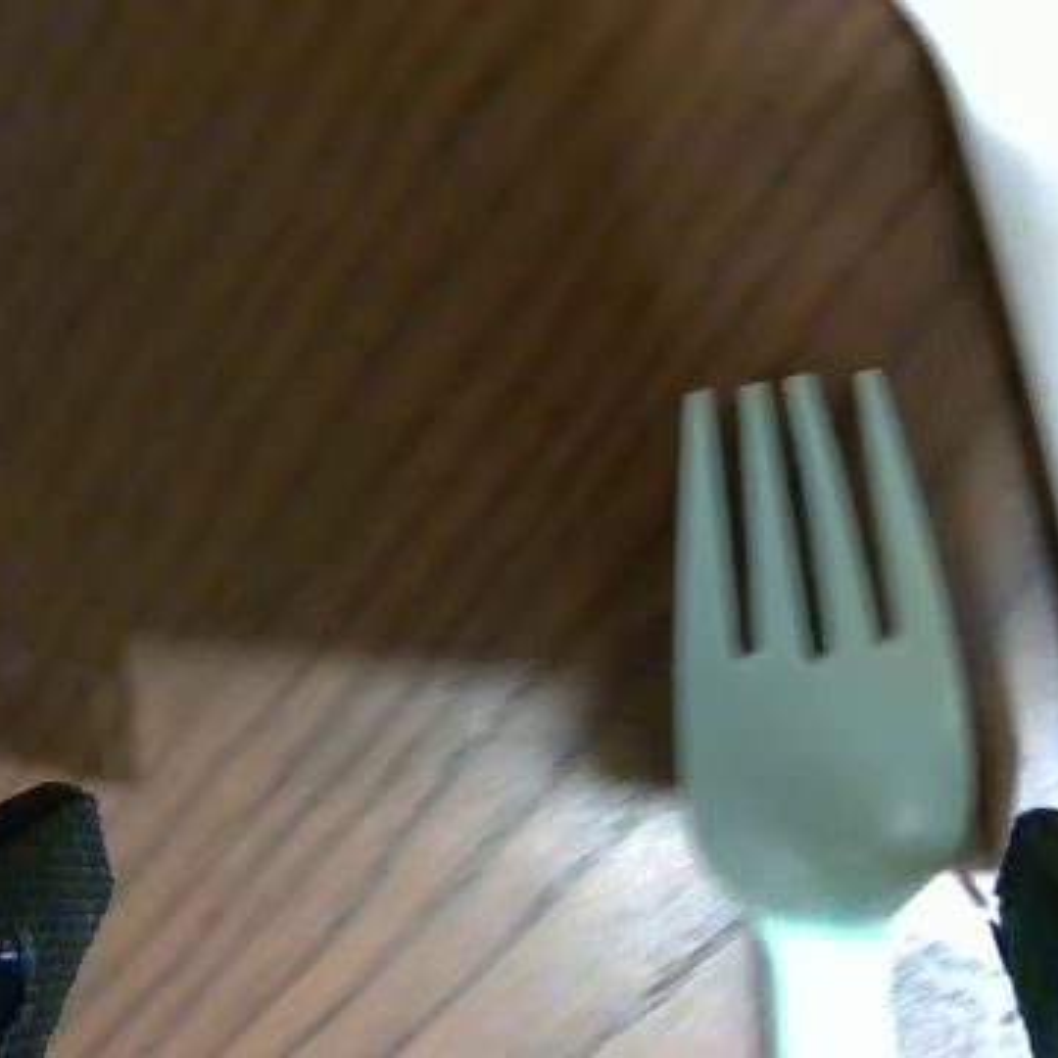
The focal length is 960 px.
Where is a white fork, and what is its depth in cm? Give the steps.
Pixel: (824, 736)
Opposite edges: (679, 739), (961, 699)
Size in pixels = √((961 − 679)² + (739 − 699)²) = 285 px
True size ≈ 2.5 cm
Depth = focal length × true size / size in pixels = 960 × 2.5 / 285 = 8.4 cm
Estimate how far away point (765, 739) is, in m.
0.086
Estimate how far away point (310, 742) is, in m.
0.102
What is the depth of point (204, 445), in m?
0.094
